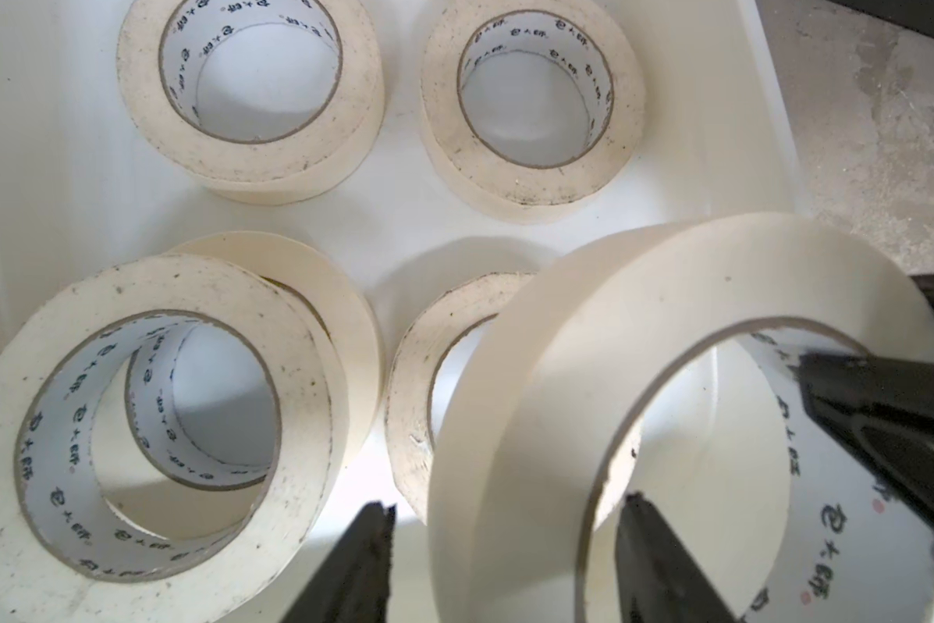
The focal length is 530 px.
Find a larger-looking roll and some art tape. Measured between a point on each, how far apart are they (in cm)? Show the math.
Larger-looking roll: pixel (657, 292), depth ≈ 8.7 cm
Art tape: pixel (516, 16), depth ≈ 27.1 cm
Offset across the image ≈ 11.7 cm
Depth offset = 27.1 - 8.7 = 18.4 cm
Straight-line distance = sqrt(offset across the image^2 + depth offset^2) = sqrt(11.7^2 + 18.4^2) = 21.8 cm
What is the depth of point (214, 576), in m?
0.170
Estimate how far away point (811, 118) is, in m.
0.337
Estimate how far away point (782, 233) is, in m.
0.096
